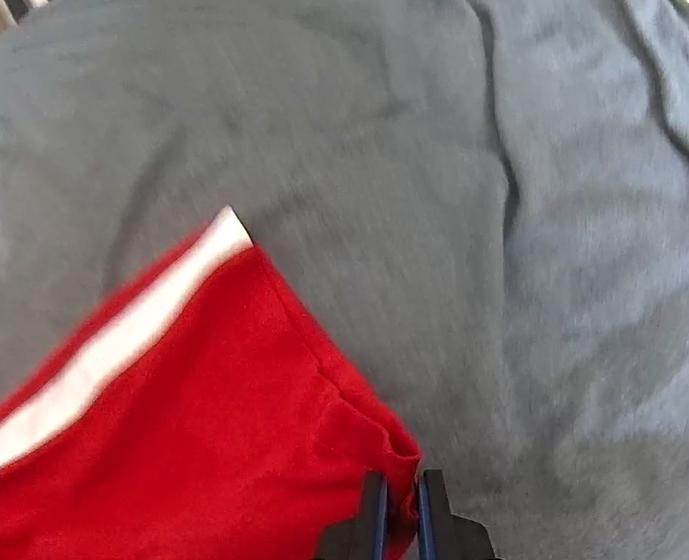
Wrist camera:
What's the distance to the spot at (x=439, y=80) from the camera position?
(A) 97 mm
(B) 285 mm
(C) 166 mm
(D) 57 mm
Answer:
(B)
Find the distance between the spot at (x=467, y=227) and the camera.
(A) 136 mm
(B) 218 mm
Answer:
(B)
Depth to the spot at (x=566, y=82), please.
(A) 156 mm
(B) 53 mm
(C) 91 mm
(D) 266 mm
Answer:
(D)
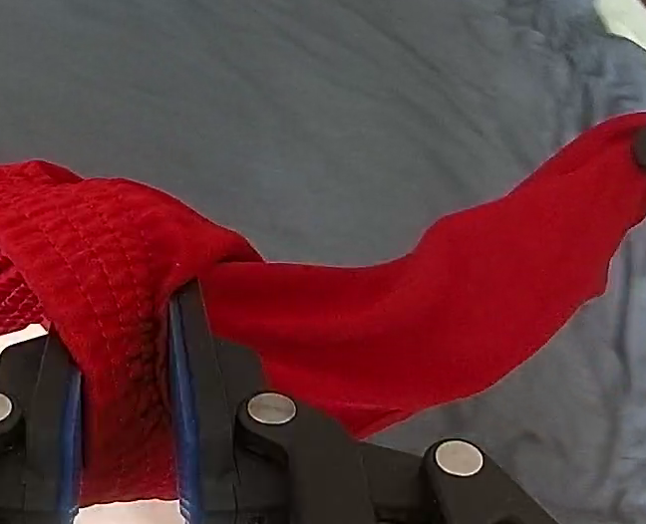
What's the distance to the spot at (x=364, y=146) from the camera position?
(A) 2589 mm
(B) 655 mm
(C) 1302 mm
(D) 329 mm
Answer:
(B)
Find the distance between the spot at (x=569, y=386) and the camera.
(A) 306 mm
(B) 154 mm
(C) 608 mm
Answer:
(C)
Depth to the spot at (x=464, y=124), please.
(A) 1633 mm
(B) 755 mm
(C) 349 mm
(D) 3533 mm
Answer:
(B)
